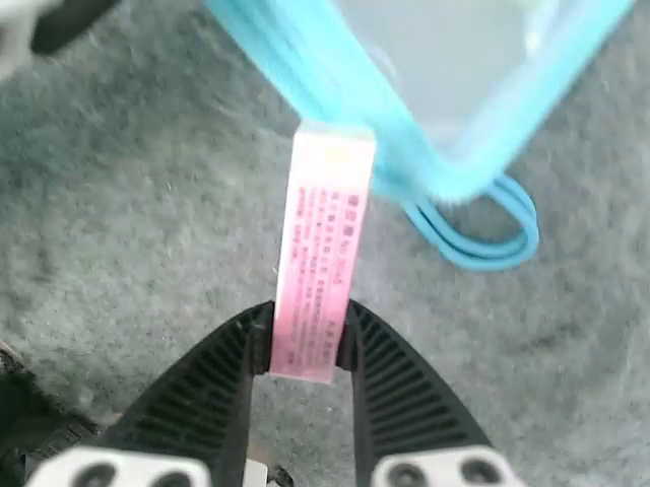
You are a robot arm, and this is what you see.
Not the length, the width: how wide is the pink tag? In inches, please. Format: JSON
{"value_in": 0.8}
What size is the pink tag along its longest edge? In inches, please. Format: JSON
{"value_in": 2.7}
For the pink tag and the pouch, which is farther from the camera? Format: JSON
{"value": "pouch"}
